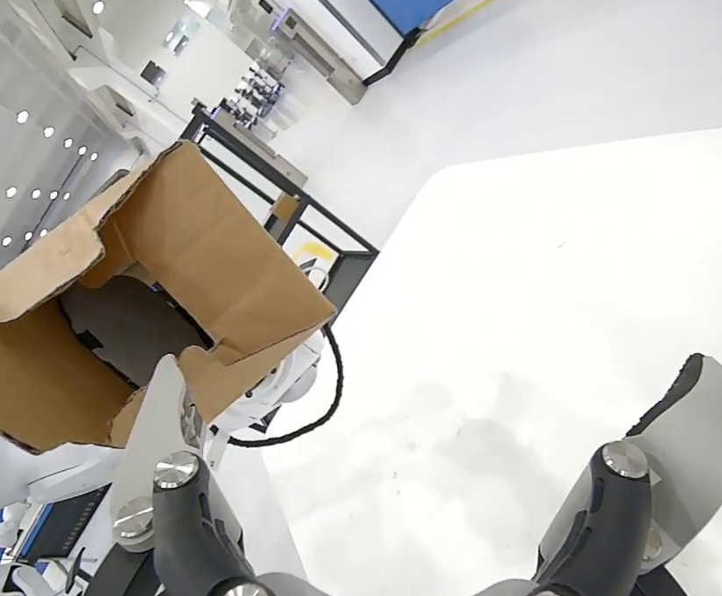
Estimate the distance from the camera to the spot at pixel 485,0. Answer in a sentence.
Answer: Seen from the camera, the spot at pixel 485,0 lies at a depth of 330 cm.
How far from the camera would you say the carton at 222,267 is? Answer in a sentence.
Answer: Judging by eye, the carton at 222,267 is 16 cm from the camera.
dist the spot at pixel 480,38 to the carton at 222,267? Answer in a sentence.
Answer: The segment joining the spot at pixel 480,38 and the carton at 222,267 has a length of 348 cm.
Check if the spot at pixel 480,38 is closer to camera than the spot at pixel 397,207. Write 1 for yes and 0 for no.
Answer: 0
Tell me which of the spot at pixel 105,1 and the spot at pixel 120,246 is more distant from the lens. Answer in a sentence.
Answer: Between the spot at pixel 105,1 and the spot at pixel 120,246, the more distant from the lens is the spot at pixel 105,1.
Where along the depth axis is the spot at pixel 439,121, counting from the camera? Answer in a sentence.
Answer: From where the picture was taken, the spot at pixel 439,121 is about 277 cm away.
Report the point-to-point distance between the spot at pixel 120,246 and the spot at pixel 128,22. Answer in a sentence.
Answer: The vector from the spot at pixel 120,246 to the spot at pixel 128,22 has a length of 594 cm.
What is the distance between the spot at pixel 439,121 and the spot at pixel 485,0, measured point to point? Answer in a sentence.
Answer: The 3D distance between the spot at pixel 439,121 and the spot at pixel 485,0 comes to 139 cm.
